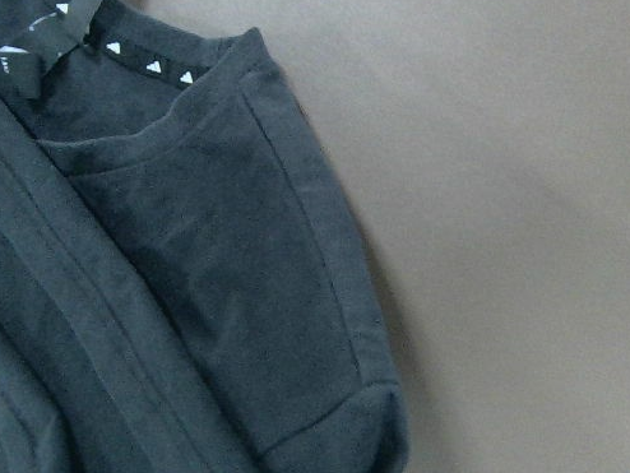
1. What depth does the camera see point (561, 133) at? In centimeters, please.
Around 22.2 centimeters.
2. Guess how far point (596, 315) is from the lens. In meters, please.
Around 0.219 meters.
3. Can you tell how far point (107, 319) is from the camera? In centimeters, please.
About 23.5 centimeters from the camera.
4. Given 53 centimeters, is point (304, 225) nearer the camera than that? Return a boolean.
true
